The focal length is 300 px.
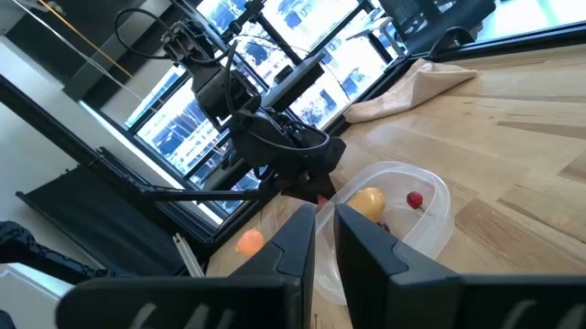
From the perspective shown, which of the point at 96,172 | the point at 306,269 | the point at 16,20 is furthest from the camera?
the point at 16,20

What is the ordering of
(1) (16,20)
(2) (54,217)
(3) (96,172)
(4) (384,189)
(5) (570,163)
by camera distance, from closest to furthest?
(5) (570,163) < (4) (384,189) < (3) (96,172) < (2) (54,217) < (1) (16,20)

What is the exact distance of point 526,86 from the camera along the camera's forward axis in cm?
39.8

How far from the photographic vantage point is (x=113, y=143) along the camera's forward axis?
2.961m

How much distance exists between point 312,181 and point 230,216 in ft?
1.342

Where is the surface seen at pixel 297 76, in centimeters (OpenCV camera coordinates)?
(-0.3, -35.5, 117.5)

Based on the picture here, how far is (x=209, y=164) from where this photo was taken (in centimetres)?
336.8

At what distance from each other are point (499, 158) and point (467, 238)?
0.113 metres

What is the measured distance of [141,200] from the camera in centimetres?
71.3

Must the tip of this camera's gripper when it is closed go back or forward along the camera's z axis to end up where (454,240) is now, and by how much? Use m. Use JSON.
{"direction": "forward", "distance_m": 0.185}

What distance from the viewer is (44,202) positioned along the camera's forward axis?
2.252m

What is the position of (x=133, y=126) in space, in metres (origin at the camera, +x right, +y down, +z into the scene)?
(-1.772, -0.415, 3.147)

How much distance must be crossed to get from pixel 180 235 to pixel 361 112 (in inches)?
21.84

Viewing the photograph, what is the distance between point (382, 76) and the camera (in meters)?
0.825

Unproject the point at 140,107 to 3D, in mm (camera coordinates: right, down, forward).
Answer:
(-1667, -612, 3098)

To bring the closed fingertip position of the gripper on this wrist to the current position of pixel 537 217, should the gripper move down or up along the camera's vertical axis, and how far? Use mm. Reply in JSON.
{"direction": "down", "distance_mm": 27}

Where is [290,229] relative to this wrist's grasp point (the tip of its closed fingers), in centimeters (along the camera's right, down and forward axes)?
(-1.3, -0.1, -2.8)

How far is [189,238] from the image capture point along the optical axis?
2.499 feet

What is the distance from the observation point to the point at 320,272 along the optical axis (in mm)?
401

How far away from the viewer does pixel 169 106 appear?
317.5 centimetres

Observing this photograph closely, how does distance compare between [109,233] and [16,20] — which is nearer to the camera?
[109,233]

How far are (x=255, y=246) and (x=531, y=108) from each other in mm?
491

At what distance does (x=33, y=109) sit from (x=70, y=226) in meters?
2.129

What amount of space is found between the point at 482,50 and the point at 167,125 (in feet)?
10.582

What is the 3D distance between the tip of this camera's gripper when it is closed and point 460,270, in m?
0.222

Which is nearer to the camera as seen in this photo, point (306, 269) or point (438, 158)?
point (306, 269)

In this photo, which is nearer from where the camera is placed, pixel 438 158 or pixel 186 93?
pixel 438 158
